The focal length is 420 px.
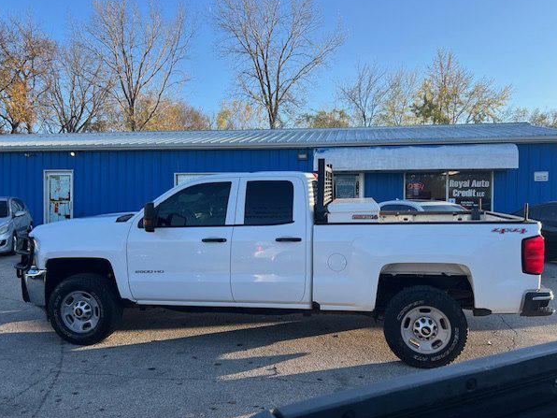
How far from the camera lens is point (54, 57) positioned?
33.7 metres

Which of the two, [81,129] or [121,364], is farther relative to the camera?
[81,129]

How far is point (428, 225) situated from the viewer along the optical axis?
14.0ft

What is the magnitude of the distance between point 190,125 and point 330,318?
44277 millimetres

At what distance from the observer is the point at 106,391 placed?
12.4ft

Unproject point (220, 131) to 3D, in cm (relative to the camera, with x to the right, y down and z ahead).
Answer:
(-268, -356, 1946)

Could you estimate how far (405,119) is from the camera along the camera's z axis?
3598 centimetres

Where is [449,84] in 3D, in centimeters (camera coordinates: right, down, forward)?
(1387, -1010, 3441)

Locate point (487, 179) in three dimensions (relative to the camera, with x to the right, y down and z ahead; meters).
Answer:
(6.62, -0.95, 13.40)

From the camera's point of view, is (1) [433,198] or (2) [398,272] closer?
(2) [398,272]

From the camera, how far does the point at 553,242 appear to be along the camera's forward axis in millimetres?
9477

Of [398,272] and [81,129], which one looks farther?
[81,129]

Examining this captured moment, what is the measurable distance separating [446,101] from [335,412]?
36.3 metres

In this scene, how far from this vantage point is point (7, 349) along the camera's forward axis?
481 centimetres

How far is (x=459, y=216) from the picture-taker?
5376 mm

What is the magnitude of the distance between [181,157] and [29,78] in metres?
24.9

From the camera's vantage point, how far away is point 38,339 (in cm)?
516

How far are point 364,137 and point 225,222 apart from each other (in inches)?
420

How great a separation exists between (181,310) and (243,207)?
143 centimetres

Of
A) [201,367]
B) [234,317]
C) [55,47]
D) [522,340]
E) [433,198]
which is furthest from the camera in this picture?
[55,47]

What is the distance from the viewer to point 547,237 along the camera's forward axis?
31.4 feet

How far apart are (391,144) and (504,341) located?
912 centimetres

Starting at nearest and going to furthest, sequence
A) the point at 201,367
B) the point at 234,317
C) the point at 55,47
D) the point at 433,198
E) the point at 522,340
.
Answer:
the point at 201,367
the point at 522,340
the point at 234,317
the point at 433,198
the point at 55,47
